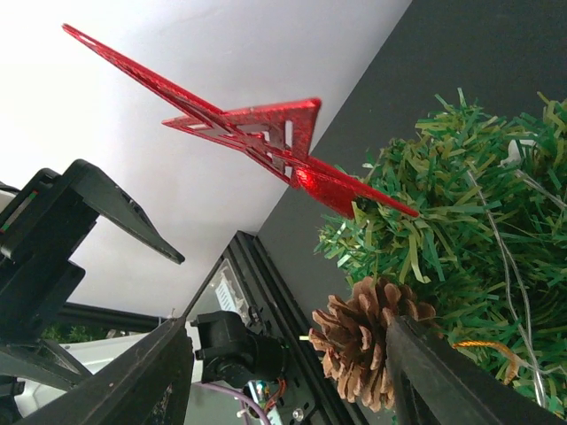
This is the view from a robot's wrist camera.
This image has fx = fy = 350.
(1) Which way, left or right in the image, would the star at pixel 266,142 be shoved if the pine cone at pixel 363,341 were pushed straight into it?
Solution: left
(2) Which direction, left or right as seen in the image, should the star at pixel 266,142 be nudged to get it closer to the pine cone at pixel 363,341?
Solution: right
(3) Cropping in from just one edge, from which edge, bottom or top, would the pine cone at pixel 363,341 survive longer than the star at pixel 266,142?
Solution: top
